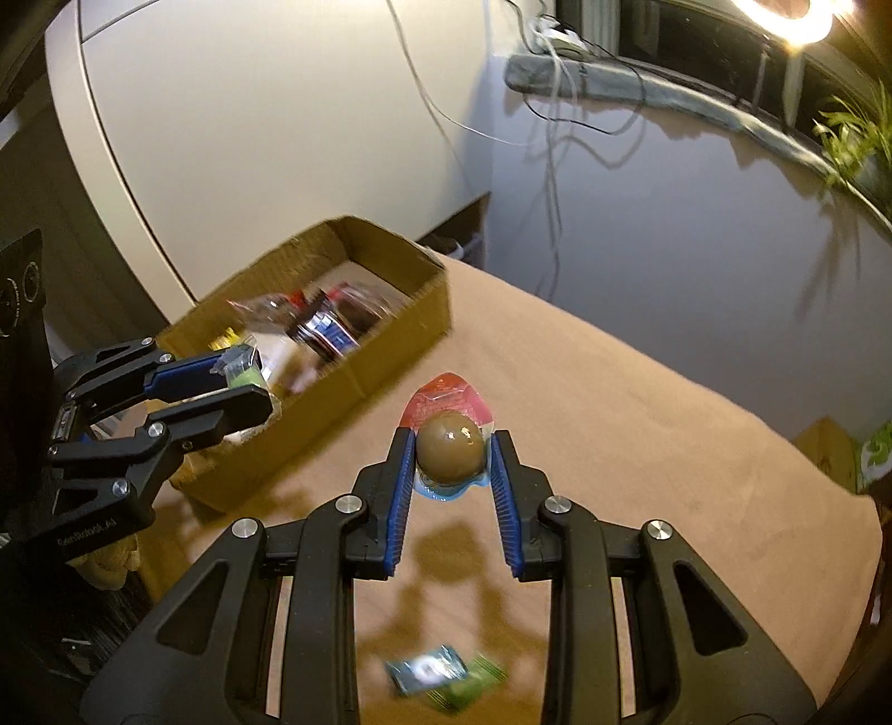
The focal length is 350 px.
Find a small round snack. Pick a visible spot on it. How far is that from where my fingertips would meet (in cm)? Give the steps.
Where the fingertips would meet: pixel (448, 447), depth ≈ 12.9 cm
Small round snack: pixel (450, 449), depth ≈ 10.8 cm
Ahead = object depth − fingertip depth = 10.8 − 12.9 = -2.1 cm
Right of the fingertips ≈ 0.0 cm
Down from the fingertips ≈ -0.5 cm
Straight-line distance = √(ahead² + right² + down²) = √((-2.1)² + 0.0² + (-0.5)²) = 2.2 cm
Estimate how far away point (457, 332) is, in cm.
29.5
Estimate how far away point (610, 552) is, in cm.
6.2
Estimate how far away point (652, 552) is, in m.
0.055
